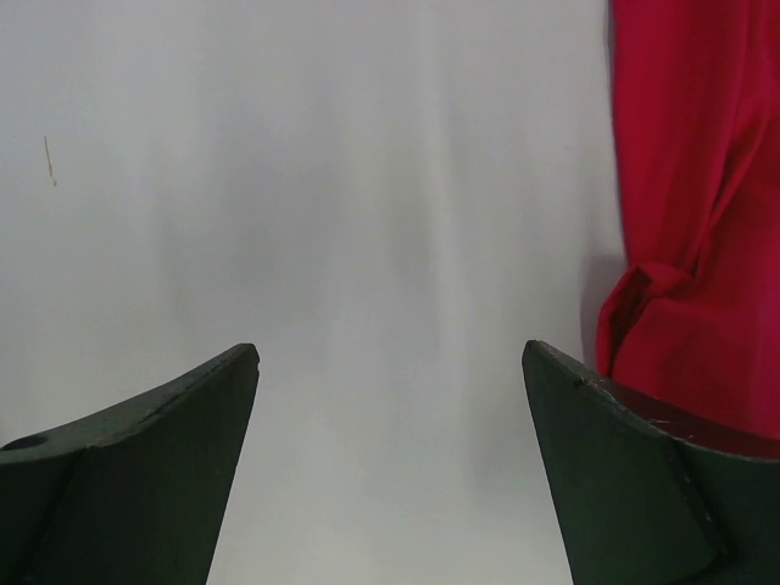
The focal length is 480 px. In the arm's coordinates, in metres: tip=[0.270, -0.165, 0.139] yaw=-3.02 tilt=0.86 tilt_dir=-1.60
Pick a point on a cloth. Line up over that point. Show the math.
Cloth: pixel (689, 323)
Going straight down, the gripper lands at: (354, 319)
Gap right in the picture: about 0.186 m
Gap up in the picture: about -0.005 m
Picture right, in the arm's axes = (cos(yaw), sin(yaw)) = (cos(-3.02), sin(-3.02)) = (-0.993, -0.121)
Picture up, in the arm's axes = (-sin(yaw), cos(yaw)) = (0.121, -0.993)
Move = gap right * picture right + gap up * picture up = 0.186 * (-0.993, -0.121) + (-0.005) * (0.121, -0.993) = (-0.185, -0.018) m
Goal = tip + move = (0.270, -0.165) + (-0.185, -0.018) = (0.085, -0.183) m
Distance to move = sqrt((-0.185)^2 + (-0.018)^2) = 0.186 m
Already lined up (within 0.02 m)? 0.186 >= 0.02, so no
